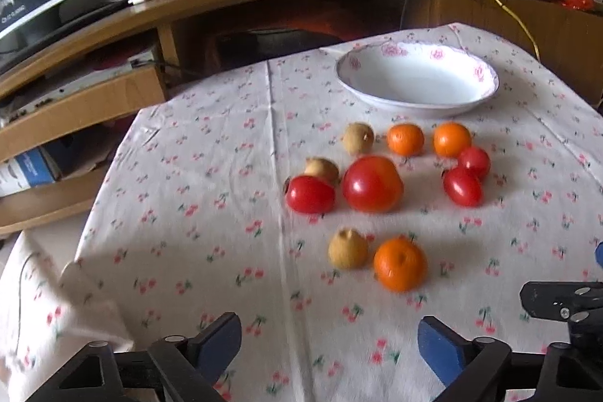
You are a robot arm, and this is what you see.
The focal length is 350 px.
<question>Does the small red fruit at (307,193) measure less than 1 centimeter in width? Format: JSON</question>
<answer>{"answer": false}</answer>
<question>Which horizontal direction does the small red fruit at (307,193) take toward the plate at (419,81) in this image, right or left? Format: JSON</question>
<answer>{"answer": "right"}</answer>
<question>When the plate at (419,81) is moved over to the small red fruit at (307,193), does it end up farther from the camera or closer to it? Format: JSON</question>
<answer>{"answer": "closer"}</answer>
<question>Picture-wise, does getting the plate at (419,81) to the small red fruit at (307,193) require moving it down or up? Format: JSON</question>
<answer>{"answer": "down"}</answer>
